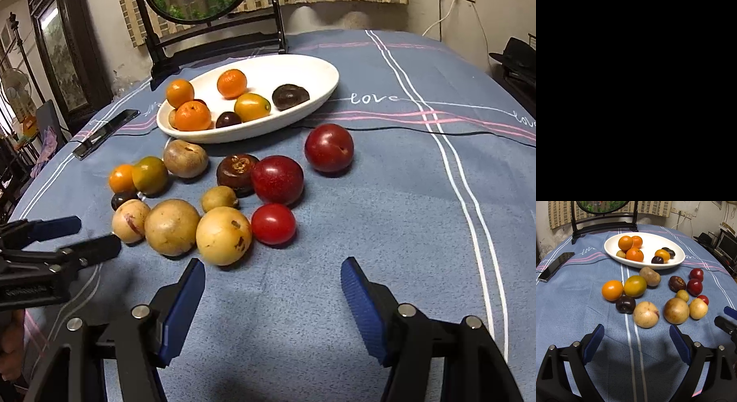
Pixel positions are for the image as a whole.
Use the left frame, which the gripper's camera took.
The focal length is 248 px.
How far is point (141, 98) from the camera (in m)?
0.495
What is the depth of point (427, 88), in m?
0.274
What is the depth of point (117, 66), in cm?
124.6
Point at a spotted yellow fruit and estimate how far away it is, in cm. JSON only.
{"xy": [223, 236], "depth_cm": 14.2}
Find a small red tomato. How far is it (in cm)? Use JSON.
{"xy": [273, 224], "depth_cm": 15.5}
